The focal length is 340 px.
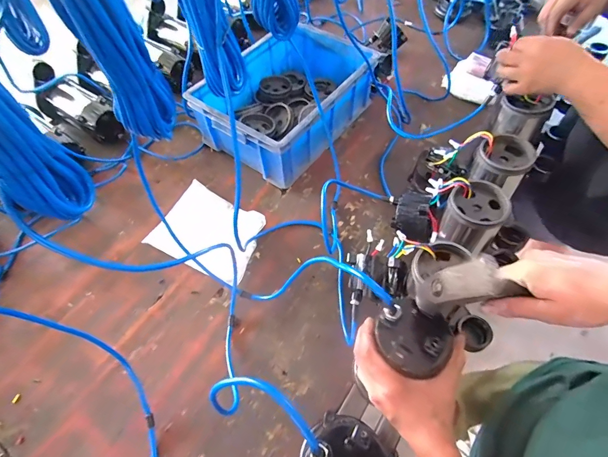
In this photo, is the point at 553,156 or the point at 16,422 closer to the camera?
the point at 16,422

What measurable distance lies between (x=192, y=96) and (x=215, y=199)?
0.784 ft

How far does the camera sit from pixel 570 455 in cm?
30.5

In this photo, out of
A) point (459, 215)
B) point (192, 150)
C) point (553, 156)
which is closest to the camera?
point (459, 215)

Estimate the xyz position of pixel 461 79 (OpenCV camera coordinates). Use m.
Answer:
(0.442, -0.417, 0.964)

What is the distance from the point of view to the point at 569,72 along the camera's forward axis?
0.55 meters

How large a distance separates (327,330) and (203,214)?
37.3 cm

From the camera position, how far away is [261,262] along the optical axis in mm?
728

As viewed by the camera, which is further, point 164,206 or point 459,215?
point 164,206

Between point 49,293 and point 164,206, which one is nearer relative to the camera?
point 49,293

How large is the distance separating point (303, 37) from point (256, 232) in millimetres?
582

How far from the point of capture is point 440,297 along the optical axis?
1.136 feet

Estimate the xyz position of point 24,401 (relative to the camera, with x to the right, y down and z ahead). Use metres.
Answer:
(-0.492, 0.304, 0.606)

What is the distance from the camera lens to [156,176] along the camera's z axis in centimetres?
86.7

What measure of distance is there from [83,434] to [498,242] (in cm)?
82.2

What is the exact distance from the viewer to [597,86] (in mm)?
530

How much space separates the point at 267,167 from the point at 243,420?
0.51 metres

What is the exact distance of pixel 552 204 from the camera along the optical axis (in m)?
0.79

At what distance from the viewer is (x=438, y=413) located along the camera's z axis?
372mm

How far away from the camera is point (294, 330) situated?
643 mm

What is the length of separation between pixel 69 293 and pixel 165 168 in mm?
357

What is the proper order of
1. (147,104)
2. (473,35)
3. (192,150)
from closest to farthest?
(147,104) < (192,150) < (473,35)

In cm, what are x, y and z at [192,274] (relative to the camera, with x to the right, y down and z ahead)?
(-22.8, 9.4, 70.3)
